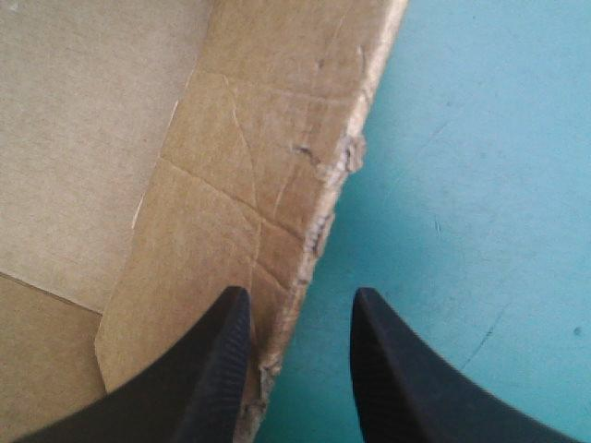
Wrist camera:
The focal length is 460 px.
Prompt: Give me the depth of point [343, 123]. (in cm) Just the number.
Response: 11.4

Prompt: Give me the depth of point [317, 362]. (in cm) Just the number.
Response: 22.5

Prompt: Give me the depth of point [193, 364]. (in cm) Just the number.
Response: 8.1

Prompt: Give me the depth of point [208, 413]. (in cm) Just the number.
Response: 7.4

